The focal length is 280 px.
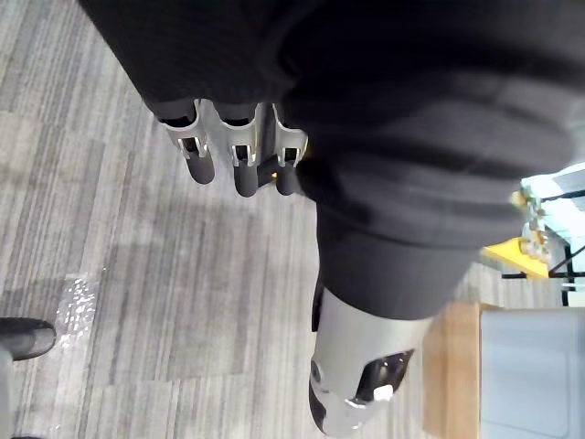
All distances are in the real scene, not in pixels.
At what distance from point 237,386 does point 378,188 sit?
0.699m

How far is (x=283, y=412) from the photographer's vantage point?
0.687 meters

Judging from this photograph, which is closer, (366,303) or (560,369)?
(366,303)

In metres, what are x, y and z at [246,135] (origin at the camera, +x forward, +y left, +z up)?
(0.142, 0.026, 0.049)

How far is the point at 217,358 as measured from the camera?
0.608 meters

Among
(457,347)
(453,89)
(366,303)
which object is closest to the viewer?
(453,89)

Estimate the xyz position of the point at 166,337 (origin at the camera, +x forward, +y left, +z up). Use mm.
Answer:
(558, 264, -219)

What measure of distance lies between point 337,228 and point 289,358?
73.7cm

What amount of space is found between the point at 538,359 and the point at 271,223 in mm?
1008

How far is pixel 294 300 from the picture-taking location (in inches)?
29.46

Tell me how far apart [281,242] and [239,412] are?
1.340 feet

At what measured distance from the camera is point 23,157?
1.543ft

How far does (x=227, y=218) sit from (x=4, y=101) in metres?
0.436

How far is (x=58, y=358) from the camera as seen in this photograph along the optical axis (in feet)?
1.533

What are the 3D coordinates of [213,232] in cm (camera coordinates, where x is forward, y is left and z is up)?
(63.6, 19.5, -0.7)

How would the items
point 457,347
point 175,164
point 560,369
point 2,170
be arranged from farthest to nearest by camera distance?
point 457,347, point 560,369, point 175,164, point 2,170

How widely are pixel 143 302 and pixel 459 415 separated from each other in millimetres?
1204

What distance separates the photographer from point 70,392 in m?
0.469

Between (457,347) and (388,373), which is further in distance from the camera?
(457,347)

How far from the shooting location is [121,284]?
52.7 cm

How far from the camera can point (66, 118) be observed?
51.0cm

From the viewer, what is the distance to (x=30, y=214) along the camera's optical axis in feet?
1.536
